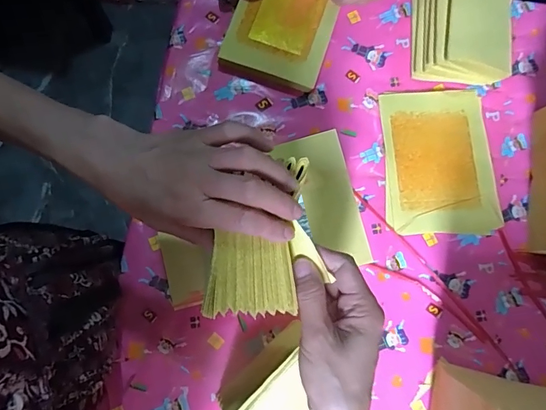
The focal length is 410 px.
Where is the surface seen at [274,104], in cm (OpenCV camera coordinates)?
(0.1, -16.5, 66.4)

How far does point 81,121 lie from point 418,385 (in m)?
0.58

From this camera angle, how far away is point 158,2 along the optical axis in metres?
1.45

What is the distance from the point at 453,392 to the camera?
1.826 ft

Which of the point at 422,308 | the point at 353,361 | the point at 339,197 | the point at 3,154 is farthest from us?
the point at 3,154

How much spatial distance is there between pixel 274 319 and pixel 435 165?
352 millimetres

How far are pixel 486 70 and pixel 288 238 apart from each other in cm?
52.3

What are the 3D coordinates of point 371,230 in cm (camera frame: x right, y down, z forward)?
(15.2, 3.9, 64.7)

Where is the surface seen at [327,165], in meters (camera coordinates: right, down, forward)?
(0.063, -0.047, 0.484)

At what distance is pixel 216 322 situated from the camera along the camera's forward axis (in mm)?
609

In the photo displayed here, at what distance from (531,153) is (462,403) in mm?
403

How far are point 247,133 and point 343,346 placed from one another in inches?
6.44

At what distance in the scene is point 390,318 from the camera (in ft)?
2.08

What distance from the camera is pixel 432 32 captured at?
2.166 ft

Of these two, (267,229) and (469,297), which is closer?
(267,229)

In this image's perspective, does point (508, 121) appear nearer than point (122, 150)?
No

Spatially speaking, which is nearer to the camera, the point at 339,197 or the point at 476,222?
the point at 339,197

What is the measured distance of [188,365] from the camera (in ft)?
1.93

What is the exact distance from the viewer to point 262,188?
0.885 feet

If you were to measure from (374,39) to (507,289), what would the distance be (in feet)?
1.48

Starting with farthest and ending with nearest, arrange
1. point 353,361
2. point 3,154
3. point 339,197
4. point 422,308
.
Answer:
point 3,154 > point 422,308 > point 339,197 > point 353,361

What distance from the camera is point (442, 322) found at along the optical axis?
0.64 meters

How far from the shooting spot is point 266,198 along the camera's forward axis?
27.3cm
